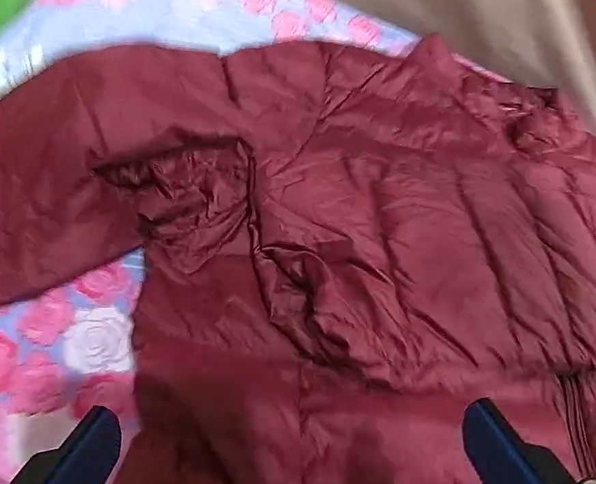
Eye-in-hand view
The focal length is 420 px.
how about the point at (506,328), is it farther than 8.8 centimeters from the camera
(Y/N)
Y

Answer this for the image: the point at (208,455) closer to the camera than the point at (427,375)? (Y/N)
Y

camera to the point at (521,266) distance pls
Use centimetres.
Looking through the camera, the point at (521,266) is about 24.2 centimeters away.

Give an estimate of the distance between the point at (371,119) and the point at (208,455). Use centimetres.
The point at (208,455) lies at a distance from the point at (371,119) of about 24.3 centimeters.

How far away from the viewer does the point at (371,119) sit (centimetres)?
The distance from the camera to the point at (371,119) is 29.1 centimeters.

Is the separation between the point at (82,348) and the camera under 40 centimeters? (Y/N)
Y

